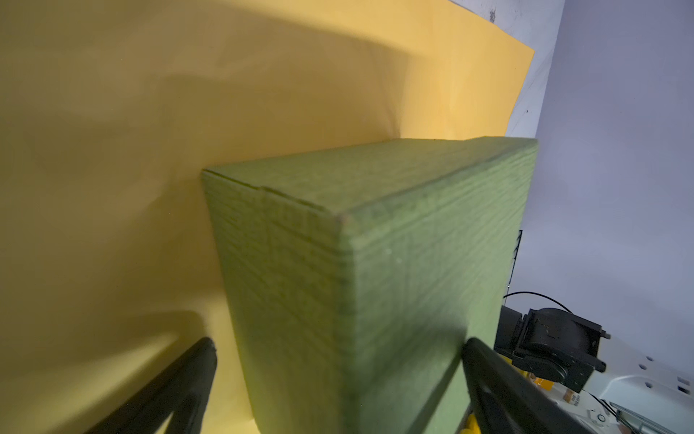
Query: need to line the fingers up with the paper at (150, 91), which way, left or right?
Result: Left
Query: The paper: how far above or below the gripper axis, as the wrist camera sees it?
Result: 8.6 cm up
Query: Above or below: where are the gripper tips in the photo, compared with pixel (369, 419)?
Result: Above
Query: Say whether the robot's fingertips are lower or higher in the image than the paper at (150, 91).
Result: Lower
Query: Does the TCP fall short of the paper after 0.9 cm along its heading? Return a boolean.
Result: True
